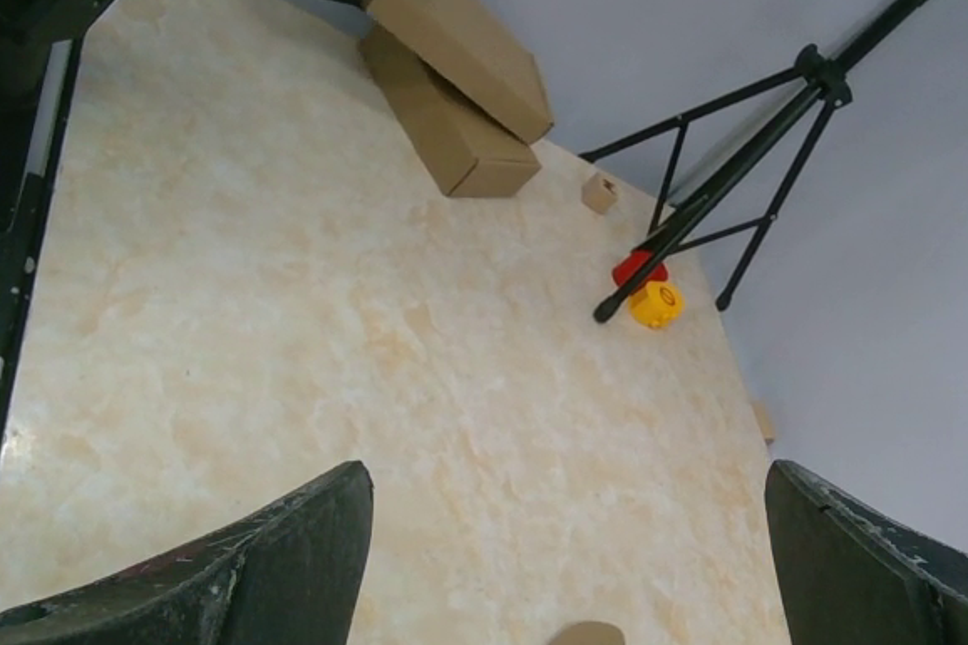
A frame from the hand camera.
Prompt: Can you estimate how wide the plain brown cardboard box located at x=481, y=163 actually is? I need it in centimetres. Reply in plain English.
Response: Something like 6.5 cm.

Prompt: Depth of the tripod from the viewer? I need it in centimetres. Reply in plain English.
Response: The depth is 68.3 cm.

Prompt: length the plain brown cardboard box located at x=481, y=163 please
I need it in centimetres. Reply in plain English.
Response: It comes to about 17.2 cm.

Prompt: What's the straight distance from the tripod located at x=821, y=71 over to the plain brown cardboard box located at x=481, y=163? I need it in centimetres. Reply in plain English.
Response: Roughly 33.4 cm.

